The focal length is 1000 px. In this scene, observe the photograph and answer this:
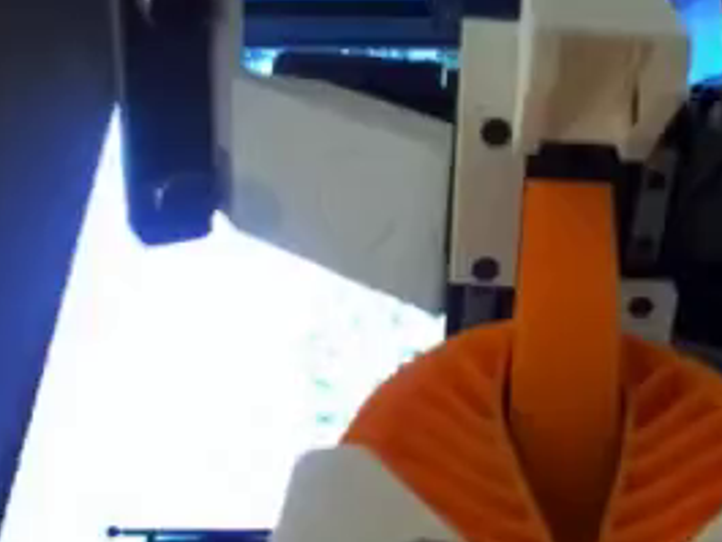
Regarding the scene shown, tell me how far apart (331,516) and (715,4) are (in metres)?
1.017

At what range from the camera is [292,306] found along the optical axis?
102.64 inches

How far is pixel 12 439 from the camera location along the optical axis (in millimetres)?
2483

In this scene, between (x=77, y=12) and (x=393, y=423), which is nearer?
(x=393, y=423)

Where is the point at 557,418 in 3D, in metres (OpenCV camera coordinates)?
(0.029, 0.022, 0.145)

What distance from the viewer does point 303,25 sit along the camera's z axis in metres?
3.322

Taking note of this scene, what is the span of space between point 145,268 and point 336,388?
606mm

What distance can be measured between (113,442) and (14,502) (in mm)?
238

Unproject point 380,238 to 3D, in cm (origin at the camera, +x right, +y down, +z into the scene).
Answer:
(0.6, -1.0, 29.9)

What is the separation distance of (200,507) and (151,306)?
552 millimetres

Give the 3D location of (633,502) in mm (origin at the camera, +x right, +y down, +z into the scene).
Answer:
(35, 30, 125)

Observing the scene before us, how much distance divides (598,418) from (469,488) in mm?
25

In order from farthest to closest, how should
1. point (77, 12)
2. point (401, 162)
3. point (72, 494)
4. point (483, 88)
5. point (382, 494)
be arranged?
1. point (77, 12)
2. point (72, 494)
3. point (401, 162)
4. point (483, 88)
5. point (382, 494)

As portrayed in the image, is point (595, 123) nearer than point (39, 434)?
Yes

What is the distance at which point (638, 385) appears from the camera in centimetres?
14.8

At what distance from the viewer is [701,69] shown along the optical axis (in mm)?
1076

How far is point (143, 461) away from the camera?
243.4 centimetres

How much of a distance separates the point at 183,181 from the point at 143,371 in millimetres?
2269

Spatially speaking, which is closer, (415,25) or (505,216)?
(505,216)

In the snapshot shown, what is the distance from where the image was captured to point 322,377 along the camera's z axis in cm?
250.5

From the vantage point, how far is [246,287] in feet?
8.699

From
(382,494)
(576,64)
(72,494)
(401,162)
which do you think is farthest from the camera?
(72,494)

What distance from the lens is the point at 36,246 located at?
2.776m
